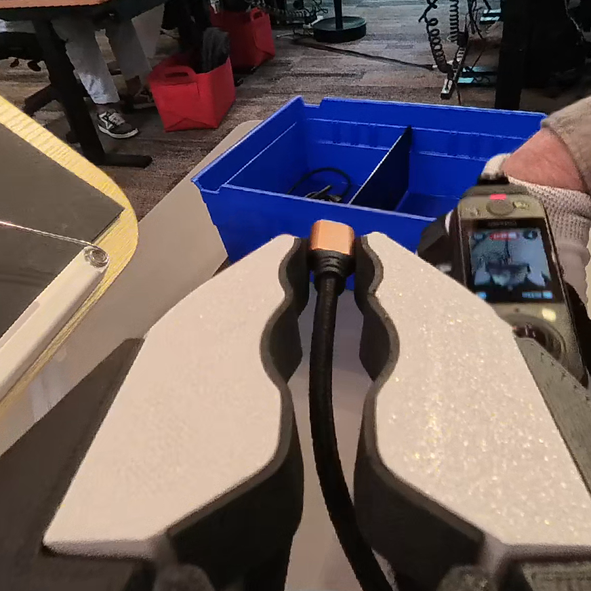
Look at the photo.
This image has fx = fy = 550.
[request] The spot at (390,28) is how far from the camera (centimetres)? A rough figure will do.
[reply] 380
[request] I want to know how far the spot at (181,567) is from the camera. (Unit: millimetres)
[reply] 61
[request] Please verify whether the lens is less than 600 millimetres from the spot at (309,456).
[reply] Yes.
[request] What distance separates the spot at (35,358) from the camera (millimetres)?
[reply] 254
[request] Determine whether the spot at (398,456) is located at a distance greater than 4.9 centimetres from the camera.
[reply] Yes.
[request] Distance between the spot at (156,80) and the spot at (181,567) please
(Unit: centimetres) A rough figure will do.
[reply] 290
